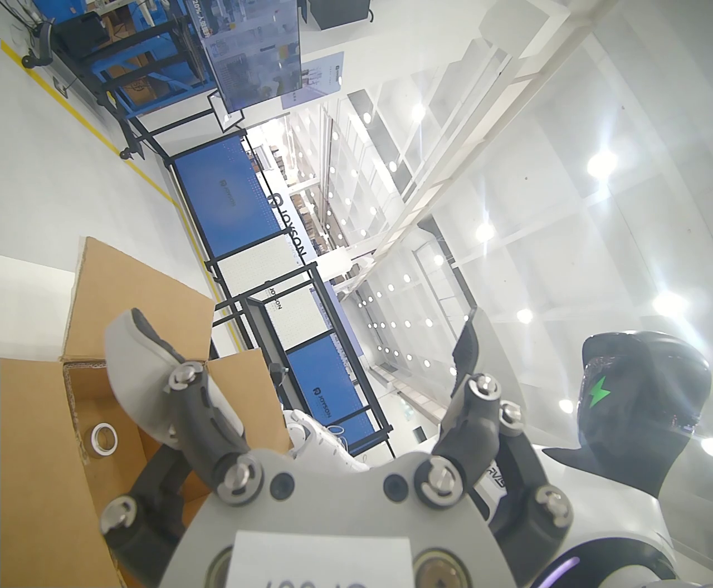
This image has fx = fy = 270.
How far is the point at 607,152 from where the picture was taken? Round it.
roughly 3.3 m
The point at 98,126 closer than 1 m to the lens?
no
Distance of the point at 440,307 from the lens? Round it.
roughly 5.7 m
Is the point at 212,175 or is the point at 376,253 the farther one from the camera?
the point at 376,253
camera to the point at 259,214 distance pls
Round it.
roughly 3.4 m
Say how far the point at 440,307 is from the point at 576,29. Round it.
roughly 4.8 m
